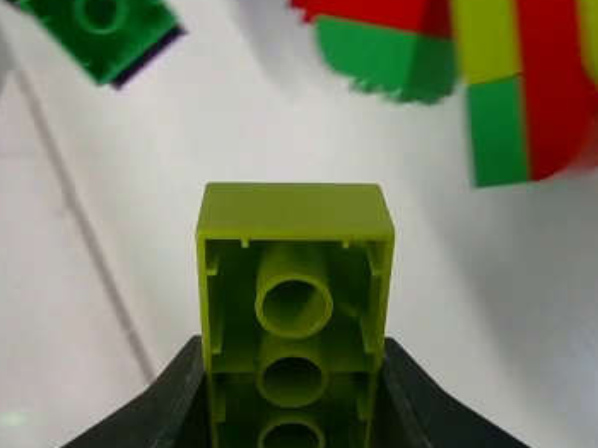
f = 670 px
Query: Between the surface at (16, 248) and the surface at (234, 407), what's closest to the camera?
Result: the surface at (234, 407)
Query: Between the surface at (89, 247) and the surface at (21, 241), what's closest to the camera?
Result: the surface at (89, 247)
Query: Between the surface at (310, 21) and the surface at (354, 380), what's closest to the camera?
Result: the surface at (354, 380)
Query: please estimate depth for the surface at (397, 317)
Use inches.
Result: 10.8 in
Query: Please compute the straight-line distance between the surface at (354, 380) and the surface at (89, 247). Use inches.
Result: 14.0 in
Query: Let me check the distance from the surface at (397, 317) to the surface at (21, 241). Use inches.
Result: 14.1 in
